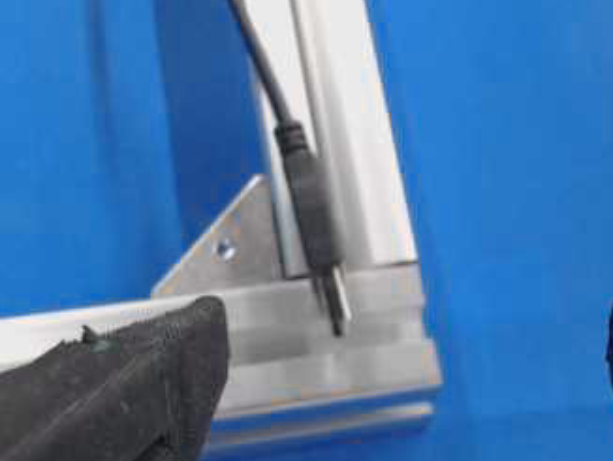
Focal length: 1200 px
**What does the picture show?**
It shows a black cable connector over the corner of a silver metal frame on a blue surface.

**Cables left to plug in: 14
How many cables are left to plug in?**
There are 14 cables left to plug in.

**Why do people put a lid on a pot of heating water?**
A lid traps heat so the water boils faster.

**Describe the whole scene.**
A black cable with a metal-tipped plug lies over the corner of a silver metal frame. The frame has a triangular plate at its inner corner and rests against a bright blue background. A dark, worn-looking gripper finger reaches in from the lower left.

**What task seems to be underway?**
Handling a cable near a metal frame

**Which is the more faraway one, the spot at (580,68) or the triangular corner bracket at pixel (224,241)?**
The spot at (580,68)

